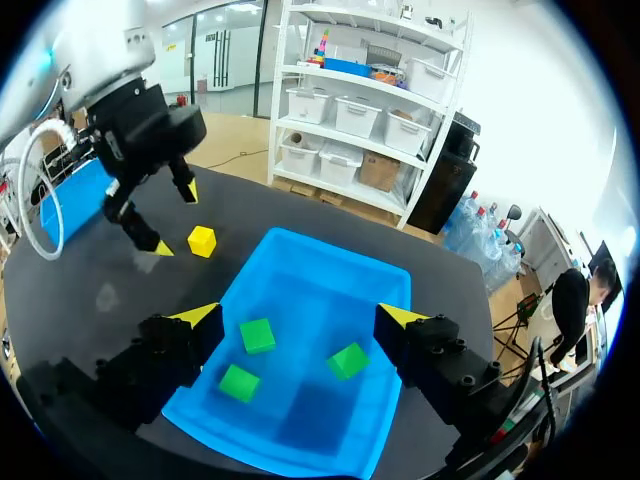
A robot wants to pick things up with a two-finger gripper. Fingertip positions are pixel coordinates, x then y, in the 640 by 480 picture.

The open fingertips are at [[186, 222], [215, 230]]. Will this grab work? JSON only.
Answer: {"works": false, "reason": "misses"}

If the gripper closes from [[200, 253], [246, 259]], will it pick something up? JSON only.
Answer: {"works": false, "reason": "finger_hits_object"}

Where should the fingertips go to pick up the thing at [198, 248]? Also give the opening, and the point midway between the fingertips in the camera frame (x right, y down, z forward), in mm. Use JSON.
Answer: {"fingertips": [[188, 236], [222, 252]], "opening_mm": 70, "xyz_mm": [-153, 16, 289]}

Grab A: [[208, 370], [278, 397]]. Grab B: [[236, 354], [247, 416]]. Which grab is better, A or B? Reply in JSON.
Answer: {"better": "B", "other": "blocked"}

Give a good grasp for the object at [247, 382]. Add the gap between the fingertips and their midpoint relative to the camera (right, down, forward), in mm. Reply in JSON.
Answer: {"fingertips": [[219, 372], [266, 396]], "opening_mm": 54, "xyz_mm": [-66, 154, 166]}

